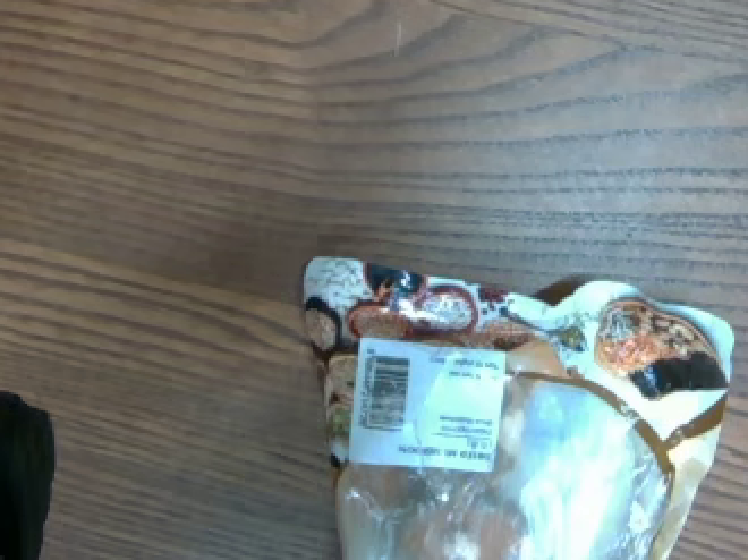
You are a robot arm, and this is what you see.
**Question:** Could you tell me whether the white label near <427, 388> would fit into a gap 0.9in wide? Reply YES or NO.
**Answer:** NO.

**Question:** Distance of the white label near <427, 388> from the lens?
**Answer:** Around 9.4in.

